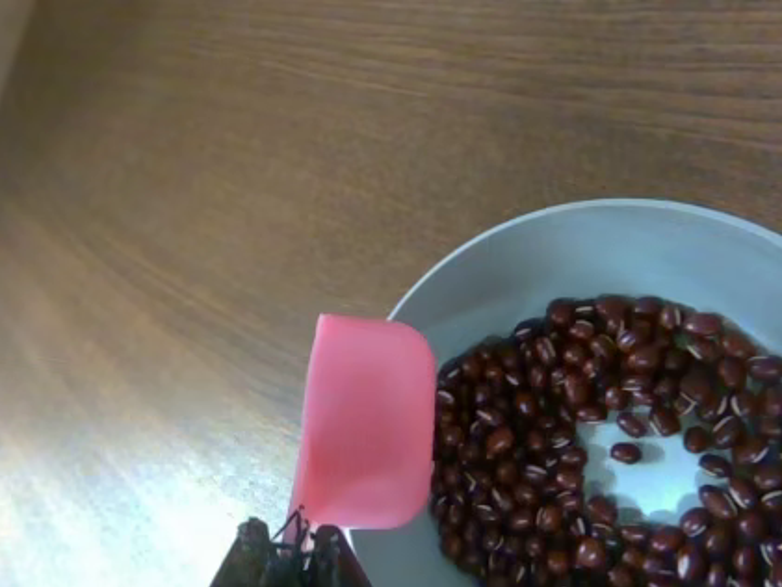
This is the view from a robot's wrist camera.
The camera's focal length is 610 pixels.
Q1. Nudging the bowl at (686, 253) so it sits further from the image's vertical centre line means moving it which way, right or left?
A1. Right

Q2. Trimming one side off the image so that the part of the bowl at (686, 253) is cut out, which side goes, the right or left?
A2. Right

